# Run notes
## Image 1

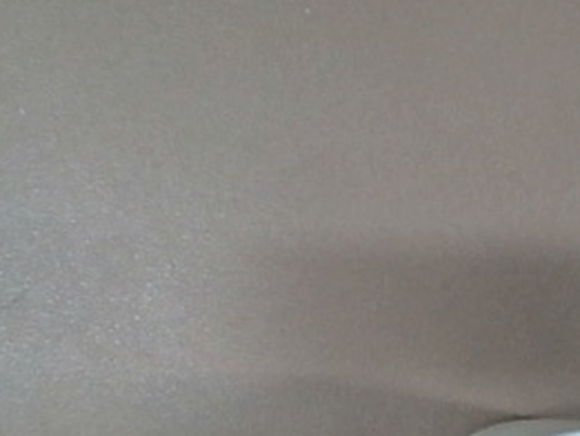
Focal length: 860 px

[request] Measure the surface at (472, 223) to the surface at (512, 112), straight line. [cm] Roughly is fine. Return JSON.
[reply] {"estimate_cm": 3}
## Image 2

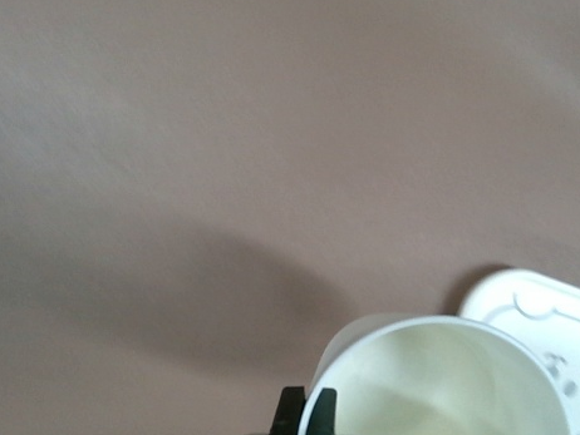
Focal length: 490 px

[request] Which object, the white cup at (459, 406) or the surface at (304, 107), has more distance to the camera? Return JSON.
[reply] {"estimate": "surface at (304, 107)"}
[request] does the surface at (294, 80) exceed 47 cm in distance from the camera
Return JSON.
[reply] {"estimate": false}
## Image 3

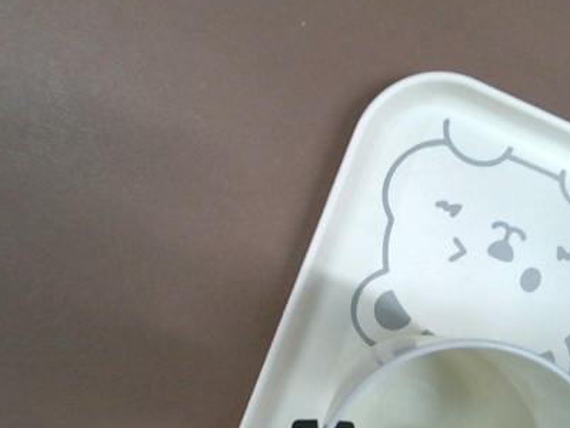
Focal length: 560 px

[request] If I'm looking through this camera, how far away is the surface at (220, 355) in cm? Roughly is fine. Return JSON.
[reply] {"estimate_cm": 21}
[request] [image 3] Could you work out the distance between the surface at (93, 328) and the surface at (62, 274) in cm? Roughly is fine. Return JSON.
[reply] {"estimate_cm": 2}
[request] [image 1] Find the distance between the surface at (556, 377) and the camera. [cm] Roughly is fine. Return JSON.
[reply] {"estimate_cm": 19}
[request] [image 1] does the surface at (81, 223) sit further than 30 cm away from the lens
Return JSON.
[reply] {"estimate": false}
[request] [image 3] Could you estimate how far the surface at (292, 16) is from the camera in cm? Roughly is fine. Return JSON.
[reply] {"estimate_cm": 21}
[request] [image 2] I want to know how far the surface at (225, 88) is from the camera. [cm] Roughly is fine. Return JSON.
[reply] {"estimate_cm": 27}
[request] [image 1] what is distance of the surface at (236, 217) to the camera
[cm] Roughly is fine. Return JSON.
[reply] {"estimate_cm": 20}
